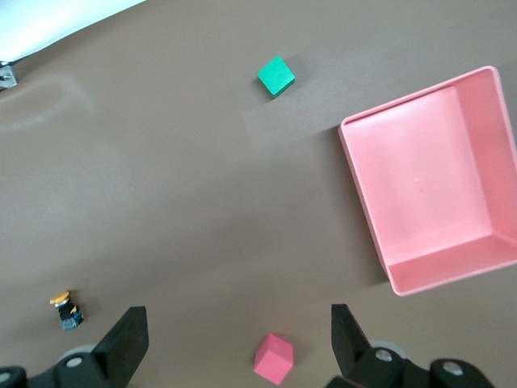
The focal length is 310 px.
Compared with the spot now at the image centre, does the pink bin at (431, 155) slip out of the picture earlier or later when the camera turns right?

later

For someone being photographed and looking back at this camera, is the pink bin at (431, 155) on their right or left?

left

